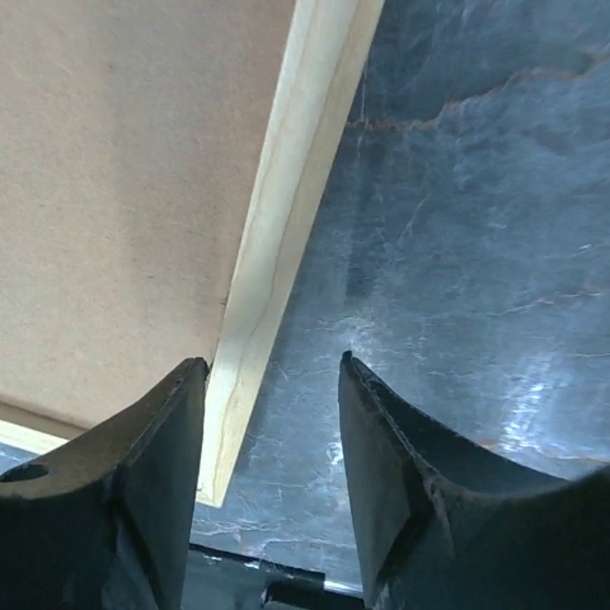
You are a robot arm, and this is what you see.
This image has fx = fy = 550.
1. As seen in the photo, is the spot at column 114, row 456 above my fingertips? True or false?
false
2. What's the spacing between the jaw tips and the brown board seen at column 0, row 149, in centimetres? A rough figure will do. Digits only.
9
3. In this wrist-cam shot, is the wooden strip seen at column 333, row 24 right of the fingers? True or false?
true
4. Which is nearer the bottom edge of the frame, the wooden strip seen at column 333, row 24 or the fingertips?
the fingertips
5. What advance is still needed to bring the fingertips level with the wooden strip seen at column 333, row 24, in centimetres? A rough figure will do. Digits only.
3
